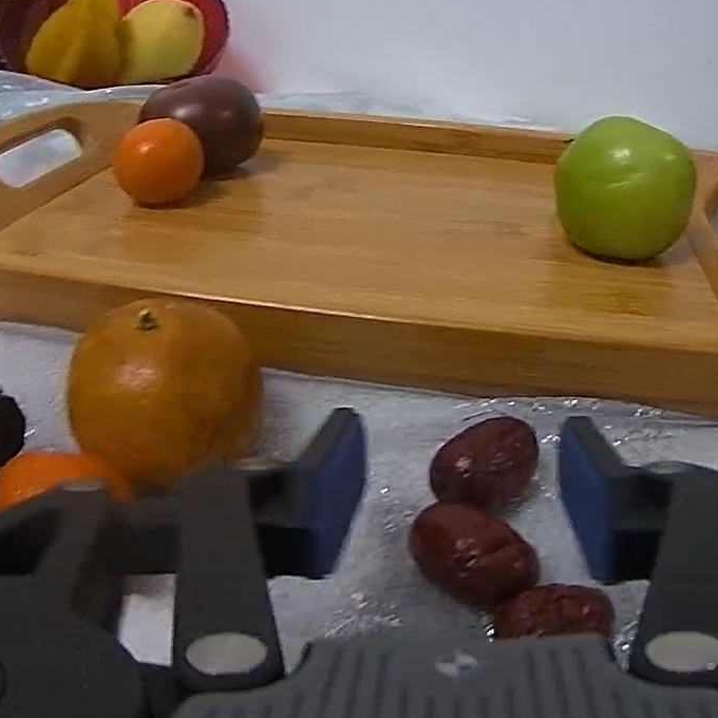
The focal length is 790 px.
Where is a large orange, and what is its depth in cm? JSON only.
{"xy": [166, 386], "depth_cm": 17.4}
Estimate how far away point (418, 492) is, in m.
0.20
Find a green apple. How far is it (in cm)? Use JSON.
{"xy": [624, 177], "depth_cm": 30.4}
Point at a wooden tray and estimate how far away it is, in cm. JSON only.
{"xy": [365, 248], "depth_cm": 31.7}
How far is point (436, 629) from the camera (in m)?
0.16
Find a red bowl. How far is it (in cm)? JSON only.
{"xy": [25, 11], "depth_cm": 63.3}
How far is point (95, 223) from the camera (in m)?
0.32
